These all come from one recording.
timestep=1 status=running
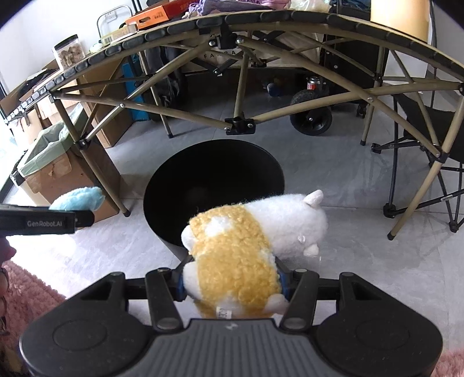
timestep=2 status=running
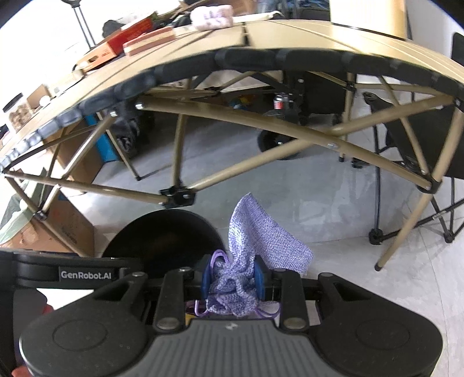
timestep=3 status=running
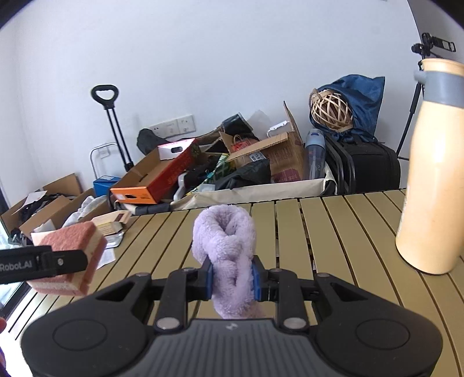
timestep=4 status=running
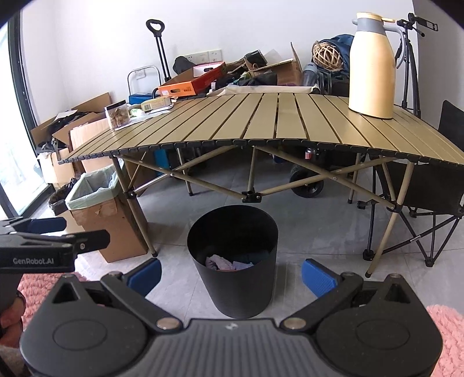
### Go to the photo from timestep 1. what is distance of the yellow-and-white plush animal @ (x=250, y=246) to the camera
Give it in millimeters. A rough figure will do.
116 mm

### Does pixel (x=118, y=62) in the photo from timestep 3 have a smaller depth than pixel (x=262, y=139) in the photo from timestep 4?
Nope

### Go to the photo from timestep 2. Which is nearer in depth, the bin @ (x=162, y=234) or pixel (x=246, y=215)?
Pixel (x=246, y=215)

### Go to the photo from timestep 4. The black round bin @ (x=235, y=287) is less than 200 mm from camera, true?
Nope

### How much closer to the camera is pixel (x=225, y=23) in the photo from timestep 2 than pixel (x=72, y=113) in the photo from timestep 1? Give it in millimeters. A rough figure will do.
227 mm

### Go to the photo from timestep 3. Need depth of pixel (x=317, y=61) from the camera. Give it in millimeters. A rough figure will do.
801 mm

